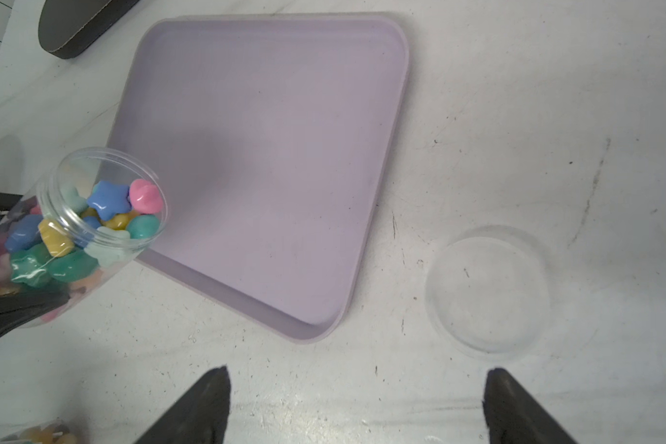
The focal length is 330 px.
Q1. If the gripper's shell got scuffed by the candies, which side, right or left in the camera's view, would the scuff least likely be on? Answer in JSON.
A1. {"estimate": "right"}

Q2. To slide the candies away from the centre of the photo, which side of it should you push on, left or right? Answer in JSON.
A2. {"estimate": "right"}

